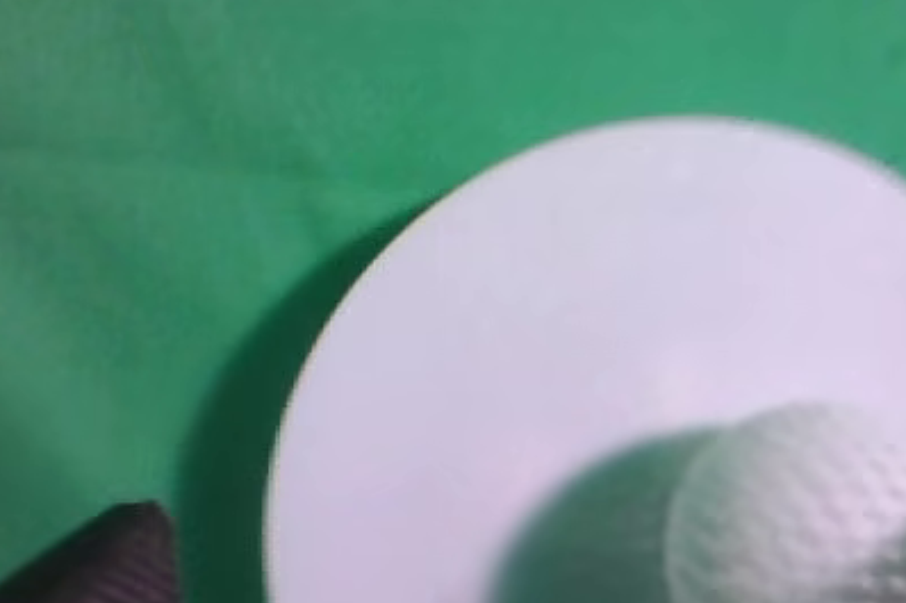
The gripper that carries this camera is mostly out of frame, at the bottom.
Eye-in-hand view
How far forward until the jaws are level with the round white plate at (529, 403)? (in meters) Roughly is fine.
The fingertips would come level with the round white plate at (529, 403) after a forward move of 0.05m.

